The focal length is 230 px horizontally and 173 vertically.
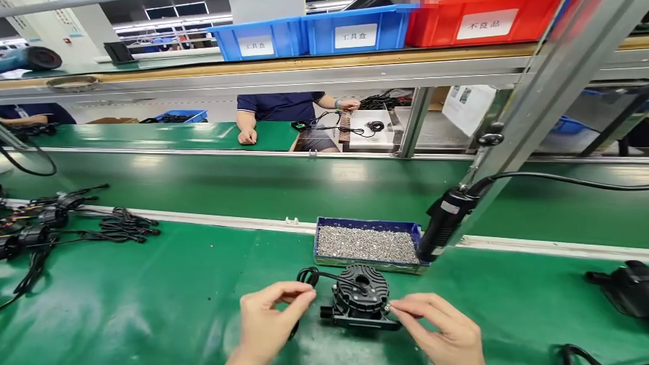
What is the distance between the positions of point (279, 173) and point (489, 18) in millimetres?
774

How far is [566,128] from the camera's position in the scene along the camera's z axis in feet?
3.653

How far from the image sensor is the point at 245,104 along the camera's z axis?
1.205 m

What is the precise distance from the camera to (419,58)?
0.965ft

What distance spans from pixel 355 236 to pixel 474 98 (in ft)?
2.584

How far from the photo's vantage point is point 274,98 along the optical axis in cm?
125.1

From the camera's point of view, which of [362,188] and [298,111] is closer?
[362,188]

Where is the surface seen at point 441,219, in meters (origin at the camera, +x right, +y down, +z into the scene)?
(0.166, 0.067, 0.380)

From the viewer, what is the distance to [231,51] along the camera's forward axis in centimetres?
29.4

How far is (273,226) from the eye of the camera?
64.1 centimetres

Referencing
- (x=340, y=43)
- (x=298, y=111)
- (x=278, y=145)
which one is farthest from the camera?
(x=298, y=111)

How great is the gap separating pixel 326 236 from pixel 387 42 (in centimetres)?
52.3

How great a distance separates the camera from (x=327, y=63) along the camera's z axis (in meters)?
0.297

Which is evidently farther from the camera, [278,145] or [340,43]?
[278,145]

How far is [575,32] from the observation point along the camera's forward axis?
24.1 cm

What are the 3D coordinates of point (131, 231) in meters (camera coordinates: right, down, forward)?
(-0.545, 0.183, 0.615)

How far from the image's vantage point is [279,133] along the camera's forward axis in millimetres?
1182

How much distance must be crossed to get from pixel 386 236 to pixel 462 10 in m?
0.555

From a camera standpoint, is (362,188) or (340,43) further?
(362,188)

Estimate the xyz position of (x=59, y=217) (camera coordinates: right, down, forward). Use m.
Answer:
(-0.814, 0.146, 0.632)

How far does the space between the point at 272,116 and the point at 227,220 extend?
3.173 feet

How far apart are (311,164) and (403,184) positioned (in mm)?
347

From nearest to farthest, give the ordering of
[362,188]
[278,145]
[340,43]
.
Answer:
[340,43] → [362,188] → [278,145]
